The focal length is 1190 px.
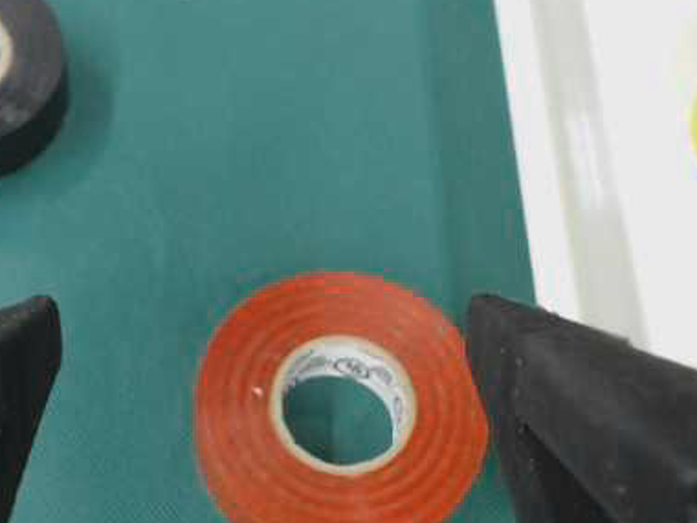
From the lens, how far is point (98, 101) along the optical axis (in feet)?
1.146

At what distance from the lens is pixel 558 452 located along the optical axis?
4.76 inches

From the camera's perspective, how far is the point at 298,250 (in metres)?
0.332

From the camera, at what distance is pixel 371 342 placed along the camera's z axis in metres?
0.302

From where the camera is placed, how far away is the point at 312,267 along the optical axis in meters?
0.330

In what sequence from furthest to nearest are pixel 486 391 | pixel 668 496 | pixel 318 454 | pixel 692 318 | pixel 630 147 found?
pixel 630 147 → pixel 692 318 → pixel 318 454 → pixel 486 391 → pixel 668 496

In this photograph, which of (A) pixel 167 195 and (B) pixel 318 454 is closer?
(B) pixel 318 454

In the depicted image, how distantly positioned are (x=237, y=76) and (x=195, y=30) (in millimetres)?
22

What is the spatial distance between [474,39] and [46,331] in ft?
0.833

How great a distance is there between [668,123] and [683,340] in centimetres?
7.3

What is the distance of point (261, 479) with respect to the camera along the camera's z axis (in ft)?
0.920

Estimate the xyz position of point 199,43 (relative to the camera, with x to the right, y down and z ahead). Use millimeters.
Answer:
(-46, -67, 364)

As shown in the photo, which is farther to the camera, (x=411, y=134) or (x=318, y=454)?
(x=411, y=134)

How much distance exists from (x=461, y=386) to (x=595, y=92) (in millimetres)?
119

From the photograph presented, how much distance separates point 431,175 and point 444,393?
78mm

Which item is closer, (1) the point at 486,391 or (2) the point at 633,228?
(1) the point at 486,391

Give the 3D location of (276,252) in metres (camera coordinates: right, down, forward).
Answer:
(-0.020, -0.003, 0.331)

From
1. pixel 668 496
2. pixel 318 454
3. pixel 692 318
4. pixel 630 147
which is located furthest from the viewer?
pixel 630 147

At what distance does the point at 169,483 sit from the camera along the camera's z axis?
295 millimetres

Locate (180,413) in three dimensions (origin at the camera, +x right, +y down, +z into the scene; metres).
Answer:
(-0.043, 0.039, 0.305)

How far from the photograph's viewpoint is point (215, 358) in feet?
0.963

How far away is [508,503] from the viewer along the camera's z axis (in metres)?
0.303

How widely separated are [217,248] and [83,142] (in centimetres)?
5.2
